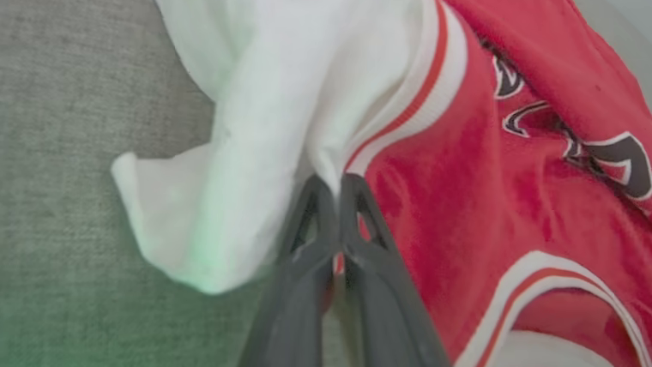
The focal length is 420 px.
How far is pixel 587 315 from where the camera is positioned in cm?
20.5

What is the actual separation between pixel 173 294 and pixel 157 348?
0.01 metres

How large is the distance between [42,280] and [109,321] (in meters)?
0.02

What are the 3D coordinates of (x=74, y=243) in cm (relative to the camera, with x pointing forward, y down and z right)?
(11.7, 1.6, -6.7)

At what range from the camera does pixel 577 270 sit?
0.671ft

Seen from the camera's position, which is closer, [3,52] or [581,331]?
[3,52]

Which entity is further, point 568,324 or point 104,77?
point 568,324

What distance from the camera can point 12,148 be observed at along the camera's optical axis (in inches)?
4.57

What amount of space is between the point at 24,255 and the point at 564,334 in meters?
0.22

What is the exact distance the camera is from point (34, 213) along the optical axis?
0.12 metres

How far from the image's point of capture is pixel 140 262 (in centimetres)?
12.4

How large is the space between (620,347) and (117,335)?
22.9 centimetres

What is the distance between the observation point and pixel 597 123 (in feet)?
0.72

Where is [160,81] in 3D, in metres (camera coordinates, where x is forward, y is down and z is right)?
(0.143, -0.035, -0.057)

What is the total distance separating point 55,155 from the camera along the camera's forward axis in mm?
121

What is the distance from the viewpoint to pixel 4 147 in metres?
0.12

